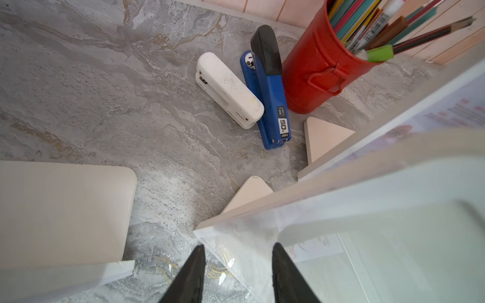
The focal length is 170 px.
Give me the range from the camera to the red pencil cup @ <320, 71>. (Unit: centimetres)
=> 20.3 cm.
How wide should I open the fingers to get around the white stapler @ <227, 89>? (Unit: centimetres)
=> It's about 4.3 cm across.
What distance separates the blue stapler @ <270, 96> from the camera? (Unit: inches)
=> About 8.6 in.
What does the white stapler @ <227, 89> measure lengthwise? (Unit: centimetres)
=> My estimate is 10.1 cm.
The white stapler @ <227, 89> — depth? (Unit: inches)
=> I'd estimate 8.3 in.
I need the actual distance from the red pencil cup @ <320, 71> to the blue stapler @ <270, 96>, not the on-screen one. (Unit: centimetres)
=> The distance is about 6.3 cm.
